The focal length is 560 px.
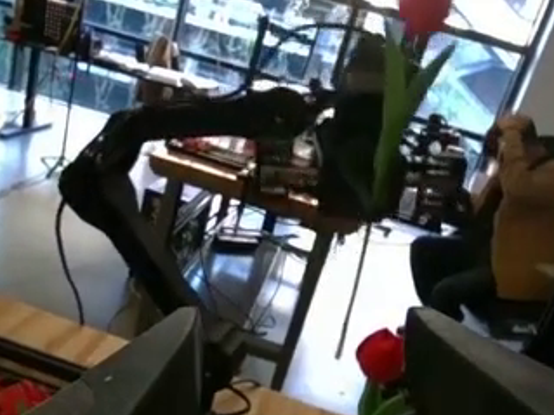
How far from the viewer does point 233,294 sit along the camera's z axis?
112.28 inches

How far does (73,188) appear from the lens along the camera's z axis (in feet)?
2.137

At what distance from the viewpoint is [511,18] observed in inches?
183.94

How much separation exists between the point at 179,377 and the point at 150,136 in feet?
1.895

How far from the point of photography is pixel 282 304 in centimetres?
288.3

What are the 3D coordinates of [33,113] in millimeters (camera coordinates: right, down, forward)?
(-2050, -786, 4667)

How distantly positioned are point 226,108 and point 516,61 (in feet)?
15.564

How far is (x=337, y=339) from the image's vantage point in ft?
9.329

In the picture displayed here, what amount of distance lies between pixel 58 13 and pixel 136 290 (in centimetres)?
241.1

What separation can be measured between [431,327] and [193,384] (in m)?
0.041

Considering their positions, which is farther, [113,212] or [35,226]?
[35,226]

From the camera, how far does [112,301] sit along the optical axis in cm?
259.6

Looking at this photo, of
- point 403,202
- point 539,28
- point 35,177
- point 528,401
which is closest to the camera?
point 528,401

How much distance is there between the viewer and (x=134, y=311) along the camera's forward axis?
2.560m

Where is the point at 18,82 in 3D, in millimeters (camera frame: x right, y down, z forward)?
(-2272, -1092, 4865)

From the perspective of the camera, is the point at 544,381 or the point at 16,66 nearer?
the point at 544,381

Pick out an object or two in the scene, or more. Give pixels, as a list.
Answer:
- person (534,207)

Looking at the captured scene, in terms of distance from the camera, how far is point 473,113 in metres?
4.939
